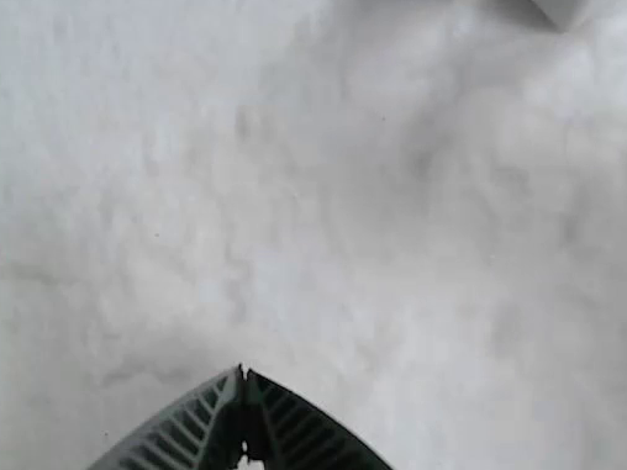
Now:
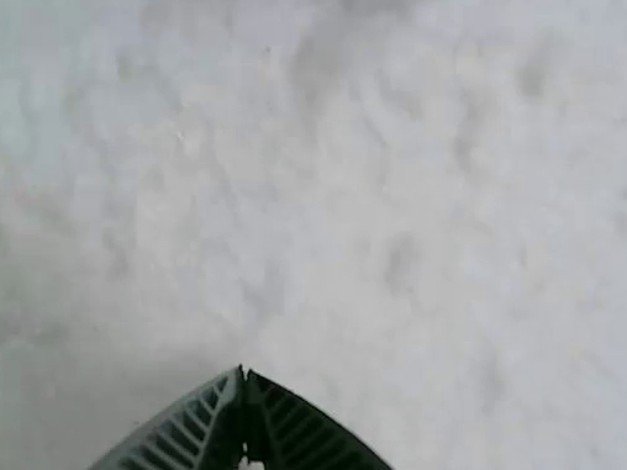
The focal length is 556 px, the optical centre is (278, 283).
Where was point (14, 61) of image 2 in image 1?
[136, 114]
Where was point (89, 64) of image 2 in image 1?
[208, 121]
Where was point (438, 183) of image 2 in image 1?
[545, 252]
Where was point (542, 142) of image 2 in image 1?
out of view
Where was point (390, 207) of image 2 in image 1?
[498, 272]
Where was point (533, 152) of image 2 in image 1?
out of view
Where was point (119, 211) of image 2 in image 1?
[237, 262]
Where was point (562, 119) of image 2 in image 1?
out of view
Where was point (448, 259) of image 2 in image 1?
[553, 325]
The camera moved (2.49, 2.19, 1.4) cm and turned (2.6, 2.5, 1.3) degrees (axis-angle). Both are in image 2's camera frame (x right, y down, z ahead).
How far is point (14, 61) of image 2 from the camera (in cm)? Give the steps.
Match in image 1: (136, 114)
Lens distortion: small
Without the rotation = (136, 114) rotated by (-2.6, -2.5, -1.3) degrees = (108, 143)
Disparity in x = 108 - 14 = 94 px
Pixels from centre = 108 - 278 = -170 px
Depth = (focal length * move right - pixels from centre * move ahead) / disparity = (556 * 2.49 - (-170) * 1.4) / 94 = (1384.44 - (-238)) / 94 = 1622.44 / 94 = 17.3 cm
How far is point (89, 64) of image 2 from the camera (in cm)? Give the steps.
Match in image 1: (208, 121)
Lens distortion: small
Without the rotation = (208, 121) rotated by (-2.6, -2.5, -1.3) degrees = (181, 149)
Disparity in x = 181 - 89 = 92 px
Pixels from centre = 181 - 278 = -97 px
Depth = (focal length * move right - pixels from centre * move ahead) / disparity = (556 * 2.49 - (-97) * 1.4) / 92 = (1384.44 - (-135.8)) / 92 = 1520.24 / 92 = 16.5 cm
